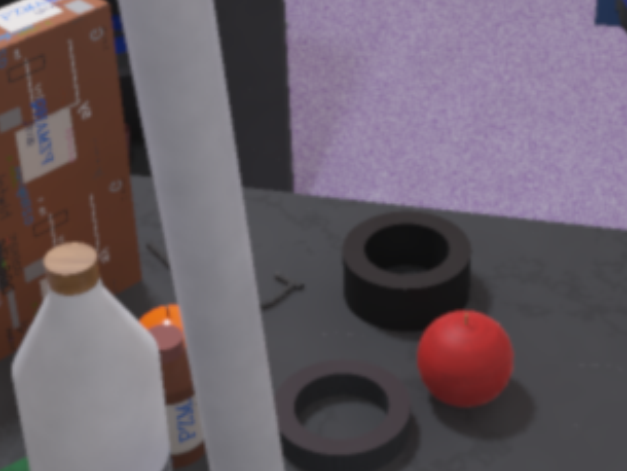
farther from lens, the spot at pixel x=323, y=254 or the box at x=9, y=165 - The spot at pixel x=323, y=254.
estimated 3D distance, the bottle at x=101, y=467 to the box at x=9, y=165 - 0.36 m.
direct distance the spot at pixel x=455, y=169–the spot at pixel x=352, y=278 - 1.65 m.
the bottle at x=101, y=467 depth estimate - 0.92 m.
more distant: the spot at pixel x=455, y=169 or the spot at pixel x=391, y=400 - The spot at pixel x=455, y=169.
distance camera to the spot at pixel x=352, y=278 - 1.30 m.
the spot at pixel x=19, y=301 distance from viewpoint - 1.28 m.
